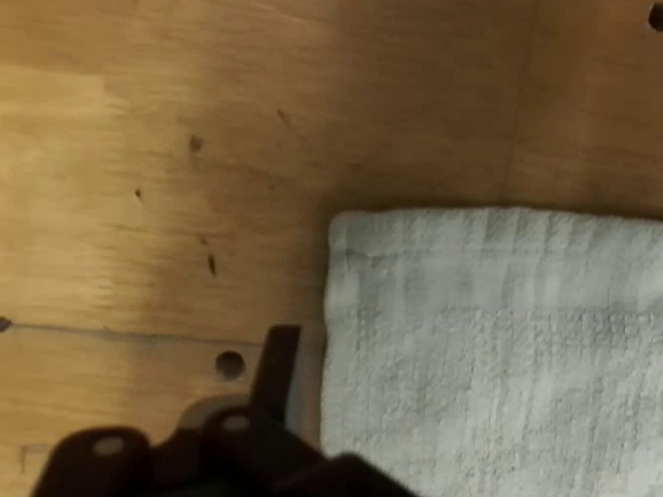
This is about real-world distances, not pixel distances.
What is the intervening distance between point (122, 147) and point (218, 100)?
32mm

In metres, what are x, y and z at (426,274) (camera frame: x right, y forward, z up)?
(0.030, 0.223, -0.008)

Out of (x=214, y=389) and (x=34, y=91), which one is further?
(x=214, y=389)

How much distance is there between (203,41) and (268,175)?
43mm

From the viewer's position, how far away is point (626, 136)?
8.68 inches

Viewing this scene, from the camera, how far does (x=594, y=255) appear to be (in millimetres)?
226

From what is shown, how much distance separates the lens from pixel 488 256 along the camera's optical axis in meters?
0.224

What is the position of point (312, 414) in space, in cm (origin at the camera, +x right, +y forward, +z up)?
(-0.6, 23.4, -5.4)

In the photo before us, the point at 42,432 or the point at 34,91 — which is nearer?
the point at 34,91

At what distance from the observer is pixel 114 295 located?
224 mm

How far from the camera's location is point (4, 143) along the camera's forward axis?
0.212 meters

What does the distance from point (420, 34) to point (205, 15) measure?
0.062 metres

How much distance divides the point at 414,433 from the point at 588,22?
0.457 feet

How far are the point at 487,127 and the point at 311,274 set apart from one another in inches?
2.79

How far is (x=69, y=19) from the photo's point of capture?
0.672 ft

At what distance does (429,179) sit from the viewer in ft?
0.724

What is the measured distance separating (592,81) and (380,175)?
2.78 inches

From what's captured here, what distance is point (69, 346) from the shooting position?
22.7 cm

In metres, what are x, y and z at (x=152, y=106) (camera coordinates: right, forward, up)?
(-0.052, 0.212, 0.042)

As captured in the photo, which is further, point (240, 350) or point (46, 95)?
point (240, 350)

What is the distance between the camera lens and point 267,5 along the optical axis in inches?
8.15
